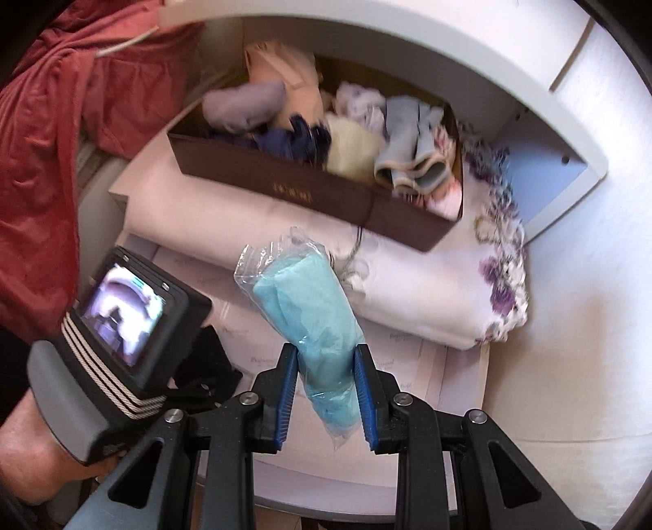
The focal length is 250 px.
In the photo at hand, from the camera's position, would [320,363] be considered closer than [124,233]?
Yes

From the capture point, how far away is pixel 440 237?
19.7 cm

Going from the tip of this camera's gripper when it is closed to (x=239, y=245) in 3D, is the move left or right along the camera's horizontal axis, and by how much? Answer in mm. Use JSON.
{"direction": "left", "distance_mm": 80}

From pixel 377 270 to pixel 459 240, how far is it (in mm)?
115

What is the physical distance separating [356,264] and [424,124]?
0.152 metres

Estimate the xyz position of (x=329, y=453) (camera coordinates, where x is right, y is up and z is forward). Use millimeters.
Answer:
(7, -217, 264)

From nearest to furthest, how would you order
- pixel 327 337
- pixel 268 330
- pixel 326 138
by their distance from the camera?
1. pixel 327 337
2. pixel 326 138
3. pixel 268 330

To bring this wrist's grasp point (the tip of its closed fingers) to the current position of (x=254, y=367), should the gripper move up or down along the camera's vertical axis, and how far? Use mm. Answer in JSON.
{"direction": "down", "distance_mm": 70}

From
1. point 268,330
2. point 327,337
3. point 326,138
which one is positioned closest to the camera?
point 327,337

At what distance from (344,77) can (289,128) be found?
0.754 feet

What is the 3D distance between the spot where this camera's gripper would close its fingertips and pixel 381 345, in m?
0.213

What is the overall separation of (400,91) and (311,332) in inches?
15.82

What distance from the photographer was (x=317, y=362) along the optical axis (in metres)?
0.116

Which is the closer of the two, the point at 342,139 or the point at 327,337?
the point at 327,337

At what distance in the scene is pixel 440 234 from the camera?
7.57 inches

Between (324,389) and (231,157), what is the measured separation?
18.9 centimetres

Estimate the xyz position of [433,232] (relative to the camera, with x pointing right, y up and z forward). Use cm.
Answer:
(9.2, 4.1, 19.4)

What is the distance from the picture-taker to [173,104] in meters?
0.251

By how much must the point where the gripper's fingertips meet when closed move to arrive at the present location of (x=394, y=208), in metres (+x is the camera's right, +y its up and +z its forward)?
(0.054, 0.094, 0.056)

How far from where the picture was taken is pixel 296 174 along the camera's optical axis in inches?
7.34

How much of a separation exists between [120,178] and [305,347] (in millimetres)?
329

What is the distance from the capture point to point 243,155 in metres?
0.178

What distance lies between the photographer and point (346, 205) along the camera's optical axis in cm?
20.2

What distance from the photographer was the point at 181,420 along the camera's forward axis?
62 mm

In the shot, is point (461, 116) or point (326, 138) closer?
point (326, 138)

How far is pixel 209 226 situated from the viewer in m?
0.223

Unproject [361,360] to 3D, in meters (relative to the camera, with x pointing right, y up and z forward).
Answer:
(0.017, -0.035, 0.108)
